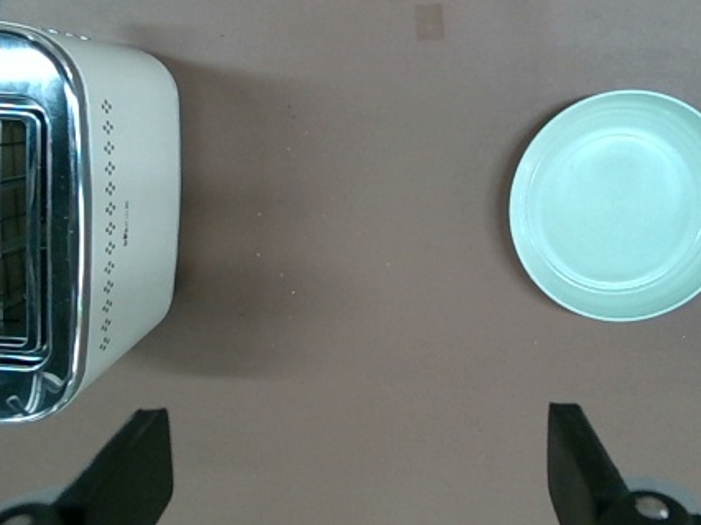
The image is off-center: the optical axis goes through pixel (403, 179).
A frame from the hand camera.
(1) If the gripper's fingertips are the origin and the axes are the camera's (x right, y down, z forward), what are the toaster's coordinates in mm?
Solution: (-196, -93, 205)
